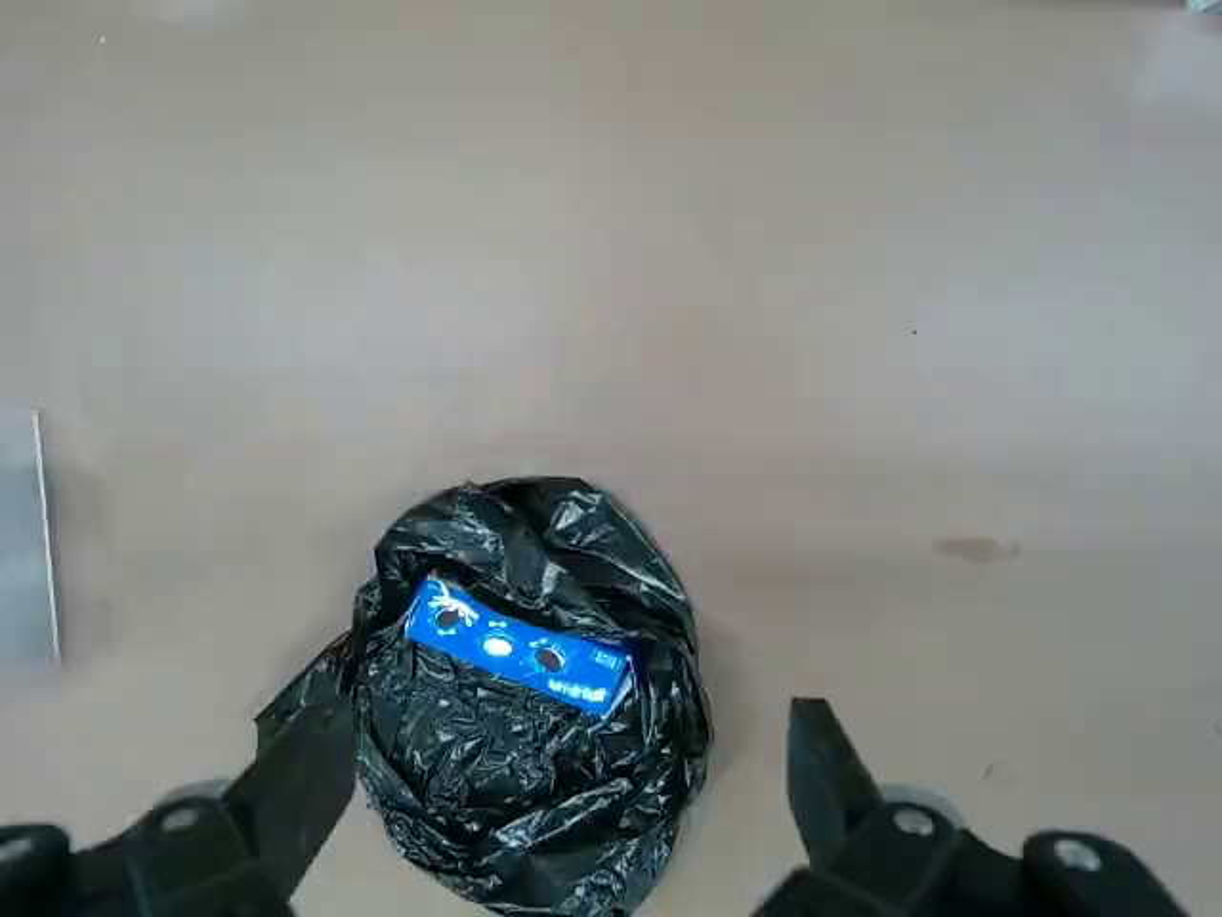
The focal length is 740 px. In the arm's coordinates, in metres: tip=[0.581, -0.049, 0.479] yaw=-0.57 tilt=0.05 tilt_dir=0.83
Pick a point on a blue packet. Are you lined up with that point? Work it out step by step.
Blue packet: pixel (583, 673)
Going straight down, the gripper lands at: (609, 486)
Error right in the picture ≈ -0.020 m
Error up in the picture ≈ -0.143 m
Picture right, in the arm's axes = (cos(yaw), sin(yaw)) = (cos(-0.57), sin(-0.57)) = (0.842, -0.540)
Picture up, in the arm's axes = (-sin(yaw), cos(yaw)) = (0.540, 0.842)
Move = error right · picture right + error up · picture up = -0.020 · (0.842, -0.540) + (-0.143) · (0.540, 0.842) = (-0.094, -0.110) m
Goal = tip + move = (0.581, -0.049) + (-0.094, -0.110) = (0.487, -0.159) m
Distance to move = √((-0.094)² + (-0.110)²) = 0.145 m
Lined up (within 0.02 m)? 0.145 ≥ 0.02, so no
